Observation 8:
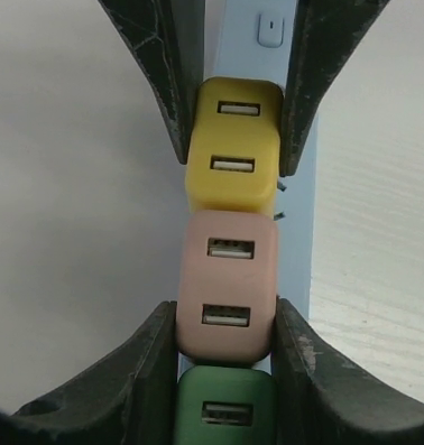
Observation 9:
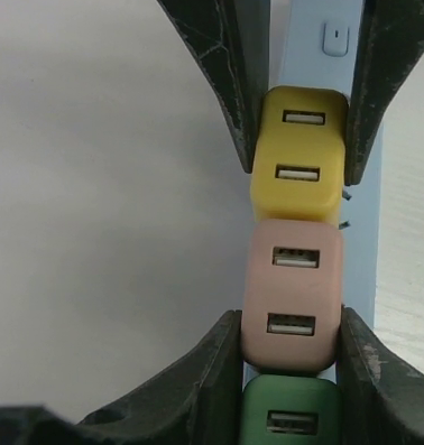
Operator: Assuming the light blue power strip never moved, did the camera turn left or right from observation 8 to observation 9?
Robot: Left.
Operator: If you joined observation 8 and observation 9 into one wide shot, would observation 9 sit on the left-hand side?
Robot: Yes.
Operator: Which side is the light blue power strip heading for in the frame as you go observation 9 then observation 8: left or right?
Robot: Left.
